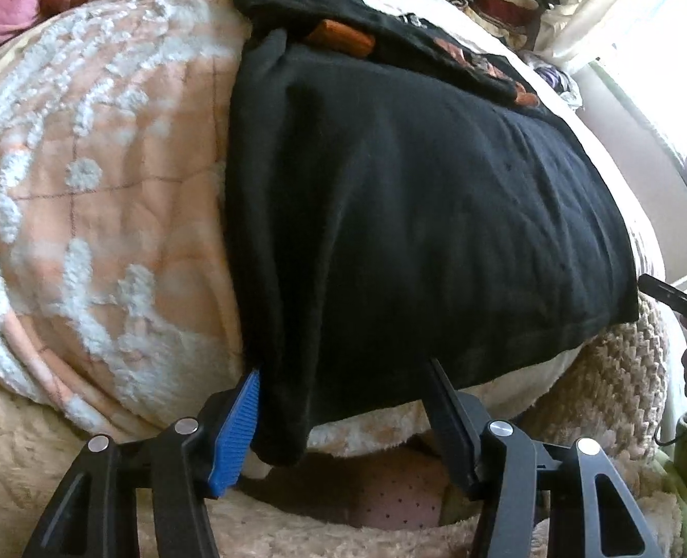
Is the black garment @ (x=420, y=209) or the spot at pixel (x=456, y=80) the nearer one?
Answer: The black garment @ (x=420, y=209).
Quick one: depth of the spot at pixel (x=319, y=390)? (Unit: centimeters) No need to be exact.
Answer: 12 cm.
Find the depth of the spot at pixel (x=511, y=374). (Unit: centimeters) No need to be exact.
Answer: 20 cm.
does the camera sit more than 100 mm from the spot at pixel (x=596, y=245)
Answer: Yes.
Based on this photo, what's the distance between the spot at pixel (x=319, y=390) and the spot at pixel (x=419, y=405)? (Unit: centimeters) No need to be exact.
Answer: 9 cm.
